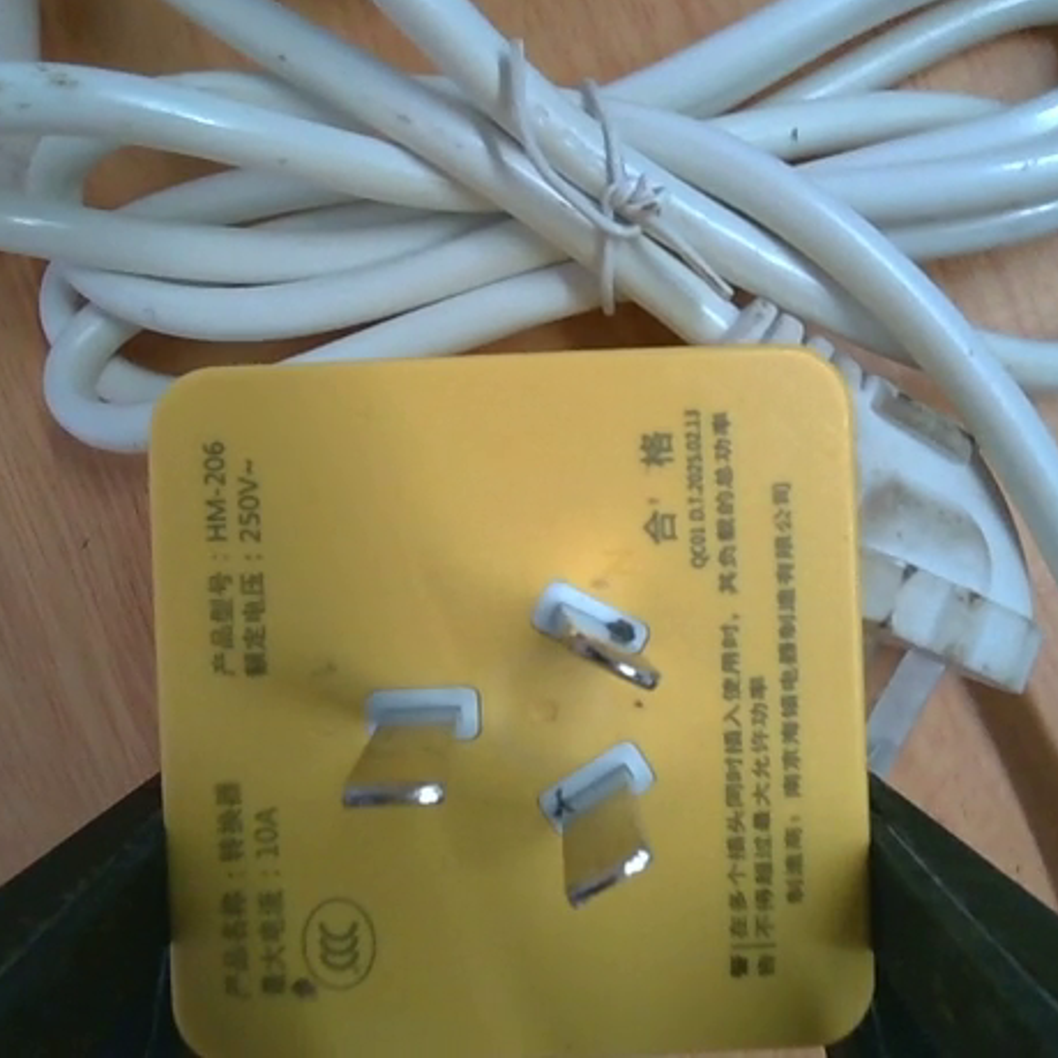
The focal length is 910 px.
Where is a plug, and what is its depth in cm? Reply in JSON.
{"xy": [499, 690], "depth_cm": 7.2}
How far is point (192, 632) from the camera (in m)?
0.073
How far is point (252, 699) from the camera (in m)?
0.072
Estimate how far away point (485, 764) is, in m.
0.072
